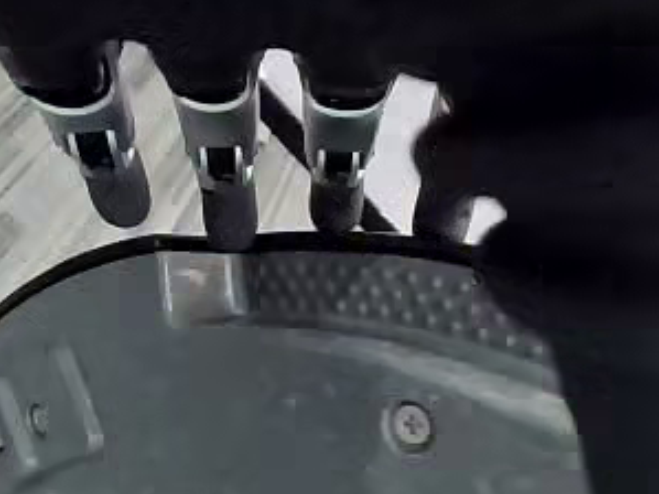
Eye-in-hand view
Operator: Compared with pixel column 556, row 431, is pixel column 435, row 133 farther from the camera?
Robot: No.
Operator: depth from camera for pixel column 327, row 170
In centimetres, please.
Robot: 16.8 centimeters from the camera.
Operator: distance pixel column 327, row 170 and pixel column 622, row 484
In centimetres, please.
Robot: roughly 11.4 centimeters
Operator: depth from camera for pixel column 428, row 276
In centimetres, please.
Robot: About 12.1 centimeters.
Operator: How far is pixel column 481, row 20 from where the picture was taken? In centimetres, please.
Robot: Maybe 5.2 centimeters.
